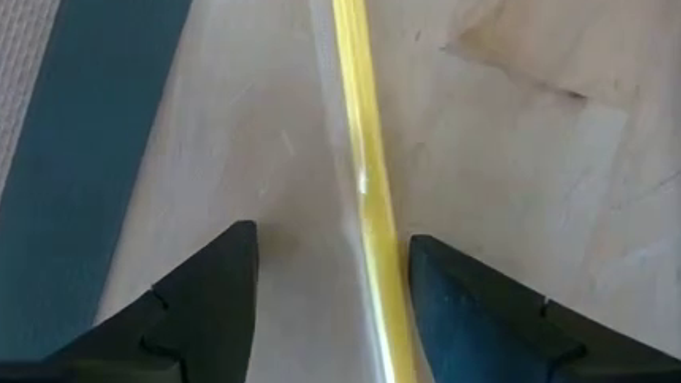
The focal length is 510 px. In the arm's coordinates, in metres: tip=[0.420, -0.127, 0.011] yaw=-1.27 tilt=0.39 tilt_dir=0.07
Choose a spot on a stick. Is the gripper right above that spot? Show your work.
Stick: pixel (358, 128)
Where the gripper would land: (332, 255)
Error right in the image ≈ 0.005 m
Error up in the image ≈ 0.027 m
Image right, in the arm's axes = (cos(yaw), sin(yaw)) = (cos(-1.27), sin(-1.27)) = (0.296, -0.955)
Image up, in the arm's axes = (-sin(yaw), cos(yaw)) = (0.955, 0.296)
Move = error right × image right + error up × image up = 0.005 × (0.296, -0.955) + 0.027 × (0.955, 0.296) = (0.027, 0.003) m
Target = tip + move = (0.420, -0.127) + (0.027, 0.003) = (0.447, -0.124) m
Length of the move = √(0.027² + 0.003²) = 0.027 m
Lined up (within 0.02 m)? 0.027 ≥ 0.02, so no
